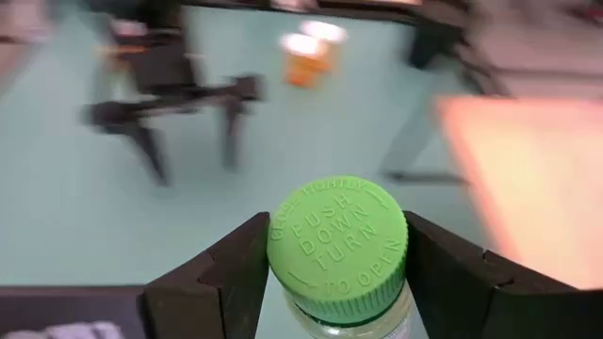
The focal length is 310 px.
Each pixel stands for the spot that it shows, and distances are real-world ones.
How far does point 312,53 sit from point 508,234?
13.69 inches

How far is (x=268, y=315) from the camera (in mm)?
298

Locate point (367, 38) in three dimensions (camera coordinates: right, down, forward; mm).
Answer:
(122, -251, 576)

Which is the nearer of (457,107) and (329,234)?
(329,234)

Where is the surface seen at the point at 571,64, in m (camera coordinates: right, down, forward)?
(1.802, -0.715, 2.034)

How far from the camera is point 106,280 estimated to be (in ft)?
0.973

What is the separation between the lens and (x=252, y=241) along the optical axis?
8.0 centimetres

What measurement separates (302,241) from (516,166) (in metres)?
0.234

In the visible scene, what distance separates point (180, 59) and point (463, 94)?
0.454 meters

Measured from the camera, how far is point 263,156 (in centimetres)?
39.9

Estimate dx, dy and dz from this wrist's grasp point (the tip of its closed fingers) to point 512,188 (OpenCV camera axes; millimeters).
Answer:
(149, -5, 123)

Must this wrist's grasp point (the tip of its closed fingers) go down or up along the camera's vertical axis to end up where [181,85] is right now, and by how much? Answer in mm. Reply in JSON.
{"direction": "up", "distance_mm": 101}

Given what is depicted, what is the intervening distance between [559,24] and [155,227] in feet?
10.337

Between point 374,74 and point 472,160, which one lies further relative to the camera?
point 374,74

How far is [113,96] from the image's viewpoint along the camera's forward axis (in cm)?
42.2

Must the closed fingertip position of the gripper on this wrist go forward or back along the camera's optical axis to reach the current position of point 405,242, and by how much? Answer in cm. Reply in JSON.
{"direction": "back", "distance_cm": 2.3}

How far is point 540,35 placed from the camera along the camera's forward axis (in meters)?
2.214

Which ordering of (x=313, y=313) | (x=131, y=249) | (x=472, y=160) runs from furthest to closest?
(x=131, y=249) > (x=472, y=160) > (x=313, y=313)

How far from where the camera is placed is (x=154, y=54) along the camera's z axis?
285 mm

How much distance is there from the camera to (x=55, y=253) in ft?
0.994

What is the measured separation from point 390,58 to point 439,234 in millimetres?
529

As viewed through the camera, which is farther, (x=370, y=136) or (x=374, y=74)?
(x=374, y=74)

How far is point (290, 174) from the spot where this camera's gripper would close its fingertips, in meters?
0.282

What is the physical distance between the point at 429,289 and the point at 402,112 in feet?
1.416

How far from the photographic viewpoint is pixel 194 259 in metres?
0.069

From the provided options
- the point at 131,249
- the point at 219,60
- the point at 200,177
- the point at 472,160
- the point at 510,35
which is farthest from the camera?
the point at 510,35

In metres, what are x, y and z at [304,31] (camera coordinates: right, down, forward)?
(0.002, -0.210, 0.460)
